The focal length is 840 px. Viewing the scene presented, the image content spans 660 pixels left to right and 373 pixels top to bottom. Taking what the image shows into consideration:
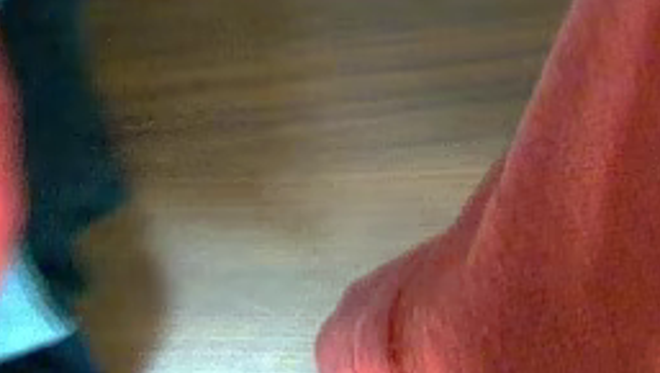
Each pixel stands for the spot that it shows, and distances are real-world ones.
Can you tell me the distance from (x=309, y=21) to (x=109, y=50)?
6.4 centimetres

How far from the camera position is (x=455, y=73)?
22.2 cm

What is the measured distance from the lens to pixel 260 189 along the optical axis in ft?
0.83

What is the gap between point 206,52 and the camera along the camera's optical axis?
24.9cm

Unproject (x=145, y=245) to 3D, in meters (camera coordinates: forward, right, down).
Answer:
(0.273, -0.054, 0.018)

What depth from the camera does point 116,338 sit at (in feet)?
0.94

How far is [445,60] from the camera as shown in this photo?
0.730ft

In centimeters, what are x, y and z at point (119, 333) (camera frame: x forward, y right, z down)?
(28.4, -6.4, 4.6)

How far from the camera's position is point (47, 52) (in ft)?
0.81

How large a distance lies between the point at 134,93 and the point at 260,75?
1.61 inches

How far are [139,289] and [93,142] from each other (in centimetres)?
5.0

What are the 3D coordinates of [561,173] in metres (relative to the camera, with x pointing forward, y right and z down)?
(0.109, 0.031, -0.002)

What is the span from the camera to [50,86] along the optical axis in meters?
0.24

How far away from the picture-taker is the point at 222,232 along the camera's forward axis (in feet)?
0.86

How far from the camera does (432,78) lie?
0.738 feet
